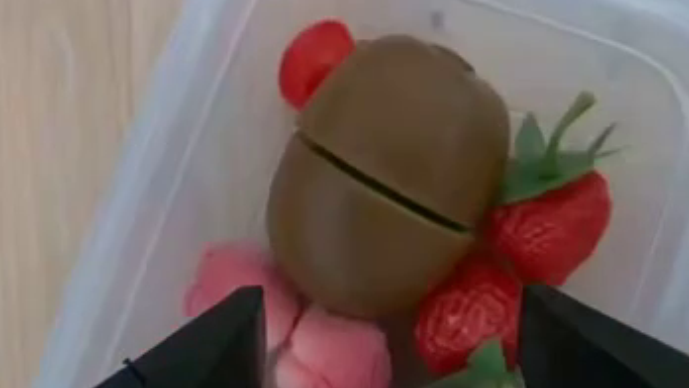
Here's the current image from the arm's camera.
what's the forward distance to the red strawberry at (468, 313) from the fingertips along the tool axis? About 0.033m.
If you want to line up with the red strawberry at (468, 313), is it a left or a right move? Right.
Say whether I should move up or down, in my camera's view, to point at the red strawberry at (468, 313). Down.
